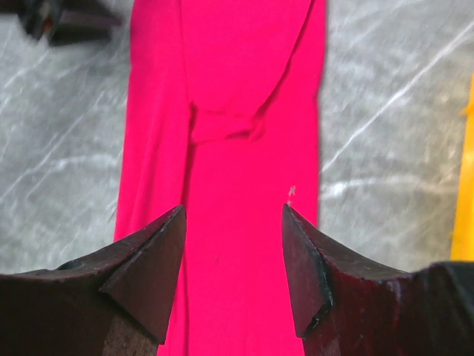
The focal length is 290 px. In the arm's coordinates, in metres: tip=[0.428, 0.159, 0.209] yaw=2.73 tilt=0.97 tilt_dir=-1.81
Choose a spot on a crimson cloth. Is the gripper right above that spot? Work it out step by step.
Crimson cloth: pixel (221, 127)
Going straight down, the gripper lands at: (281, 205)
Gap right in the image ≈ -0.071 m
Gap up in the image ≈ 0.093 m
Image right, in the arm's axes = (cos(yaw), sin(yaw)) = (cos(2.73), sin(2.73)) = (-0.916, 0.400)
Image up, in the arm's axes = (-sin(yaw), cos(yaw)) = (-0.400, -0.916)
Move = gap right · image right + gap up · image up = -0.071 · (-0.916, 0.400) + 0.093 · (-0.400, -0.916) = (0.028, -0.114) m
Target = tip + move = (0.428, 0.159) + (0.028, -0.114) = (0.456, 0.045) m
Distance to move = √(0.028² + (-0.114)²) = 0.117 m
Lined up (within 0.02 m)? 0.117 ≥ 0.02, so no
